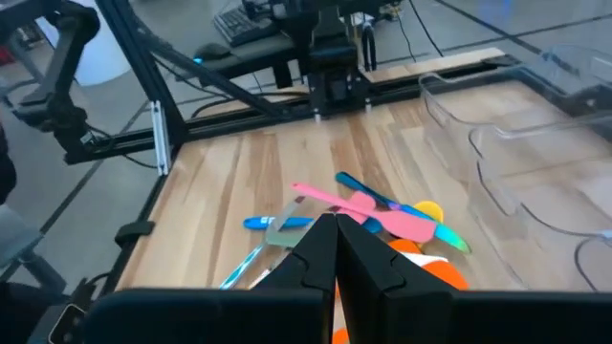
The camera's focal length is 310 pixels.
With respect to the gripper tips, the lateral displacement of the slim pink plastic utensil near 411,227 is 12 cm right.
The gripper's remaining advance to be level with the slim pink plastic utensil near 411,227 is 24 cm.
